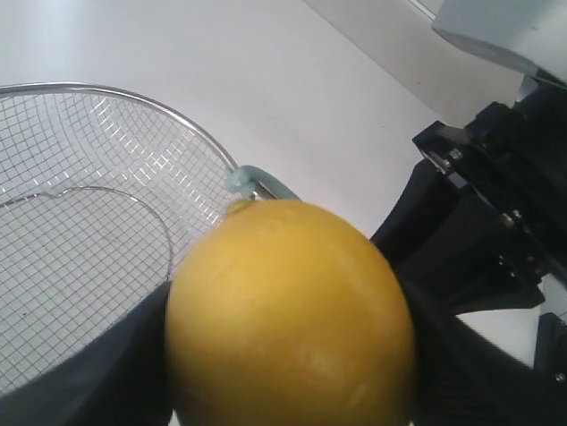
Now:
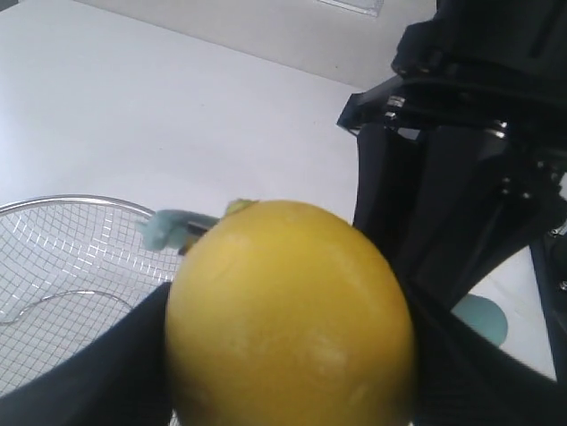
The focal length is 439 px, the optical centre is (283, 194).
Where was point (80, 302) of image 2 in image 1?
[121, 204]
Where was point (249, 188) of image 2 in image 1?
[303, 163]
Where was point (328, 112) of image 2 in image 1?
[399, 120]
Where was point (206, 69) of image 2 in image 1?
[300, 32]
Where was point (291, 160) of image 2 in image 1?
[351, 154]
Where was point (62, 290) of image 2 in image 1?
[109, 186]
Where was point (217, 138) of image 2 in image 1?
[290, 103]
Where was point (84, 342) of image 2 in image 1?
[114, 243]
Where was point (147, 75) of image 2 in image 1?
[245, 15]
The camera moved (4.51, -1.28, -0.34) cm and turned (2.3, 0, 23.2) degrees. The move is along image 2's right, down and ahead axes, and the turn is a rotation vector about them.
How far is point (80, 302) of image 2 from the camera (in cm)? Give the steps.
Match in image 1: (121, 204)
Lens distortion: small
Corrected for the turn = (121, 204) rotated by (-2.3, 0, -23.2) degrees = (141, 285)
Parallax in x = 141 − 80 = 61 px
Pixels from centre = 141 − 283 = -142 px
Depth = (focal length × move right − pixels from centre × move ahead) / parallax = (439 × 4.51 − (-142) × (-0.34)) / 61 = (1979.89 − 48.28) / 61 = 1931.61 / 61 = 31.7 cm
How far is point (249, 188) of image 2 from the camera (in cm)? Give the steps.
Match in image 1: (303, 163)
Lens distortion: small
Corrected for the turn = (303, 163) rotated by (-2.3, 0, -23.2) degrees = (293, 175)
Parallax in x = 293 − 249 = 44 px
Pixels from centre = 293 − 283 = 10 px
Depth = (focal length × move right − pixels from centre × move ahead) / parallax = (439 × 4.51 − 10 × (-0.34)) / 44 = (1979.89 − (-3.4)) / 44 = 1983.29 / 44 = 45.1 cm
